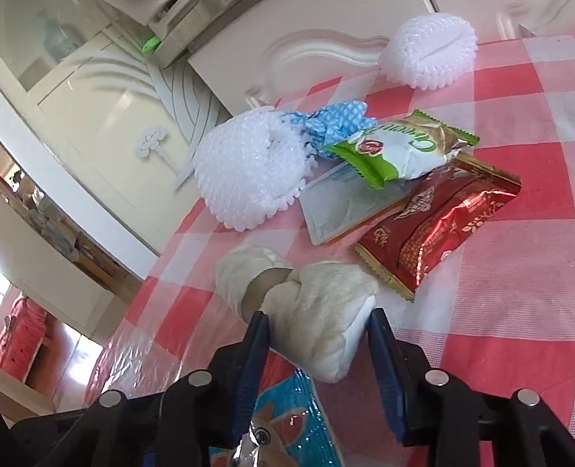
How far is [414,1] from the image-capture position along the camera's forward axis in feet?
0.780

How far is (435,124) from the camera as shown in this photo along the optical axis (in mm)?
157

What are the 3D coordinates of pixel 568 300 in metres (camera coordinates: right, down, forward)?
(0.103, 0.025, 0.079)

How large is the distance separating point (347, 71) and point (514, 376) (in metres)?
0.380

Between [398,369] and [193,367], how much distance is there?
151mm

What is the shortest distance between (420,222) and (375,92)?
20.6cm

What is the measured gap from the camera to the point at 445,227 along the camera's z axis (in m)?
0.119

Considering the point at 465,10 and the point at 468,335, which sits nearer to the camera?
the point at 468,335

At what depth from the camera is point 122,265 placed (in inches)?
19.24

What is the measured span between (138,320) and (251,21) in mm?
395

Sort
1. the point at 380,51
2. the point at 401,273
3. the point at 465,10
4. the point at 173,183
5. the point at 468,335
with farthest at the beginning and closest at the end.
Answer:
the point at 173,183 > the point at 380,51 > the point at 465,10 > the point at 401,273 > the point at 468,335

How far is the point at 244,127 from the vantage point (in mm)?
193

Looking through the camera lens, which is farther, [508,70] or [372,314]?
[508,70]

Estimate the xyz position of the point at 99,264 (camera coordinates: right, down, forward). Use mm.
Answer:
(-1545, 242, 2212)

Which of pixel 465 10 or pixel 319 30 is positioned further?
pixel 319 30

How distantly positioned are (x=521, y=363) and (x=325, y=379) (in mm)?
73

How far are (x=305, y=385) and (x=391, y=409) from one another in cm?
4.5

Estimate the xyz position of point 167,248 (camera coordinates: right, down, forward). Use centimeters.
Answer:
(-13.7, 1.6, 33.8)

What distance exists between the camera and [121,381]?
23.5 cm

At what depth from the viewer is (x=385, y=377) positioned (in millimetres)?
84

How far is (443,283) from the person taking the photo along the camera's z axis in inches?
4.76

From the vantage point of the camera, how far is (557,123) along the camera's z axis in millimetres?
123

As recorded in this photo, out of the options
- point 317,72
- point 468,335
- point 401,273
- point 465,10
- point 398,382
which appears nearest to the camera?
point 398,382
